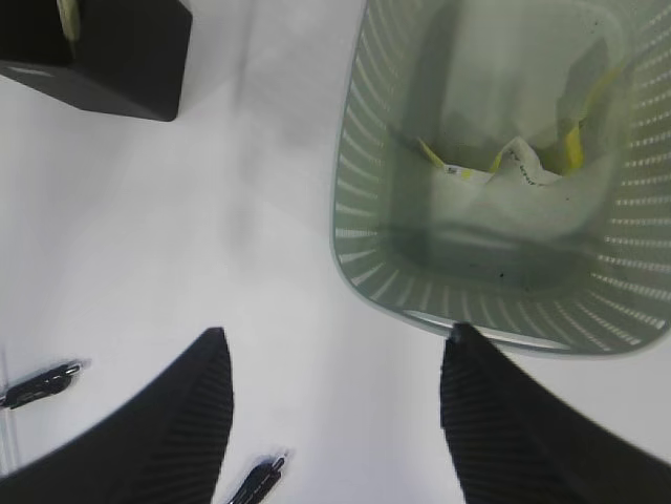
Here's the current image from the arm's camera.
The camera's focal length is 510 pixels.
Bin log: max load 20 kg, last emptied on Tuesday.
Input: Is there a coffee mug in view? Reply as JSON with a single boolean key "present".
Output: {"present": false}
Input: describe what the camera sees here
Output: A greenish ribbed bin with a few yellow and white scraps inside sits on a white surface, with a black box-like object at the upper left, two dark pen-like items near the bottom left, and dark gripper fingers at the bottom edge.
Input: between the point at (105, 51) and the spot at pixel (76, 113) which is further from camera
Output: The spot at pixel (76, 113)
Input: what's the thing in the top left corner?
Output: It's a black, box-shaped object, only partly in view.
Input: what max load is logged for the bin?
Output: The bin's logged max load is 20 kg.
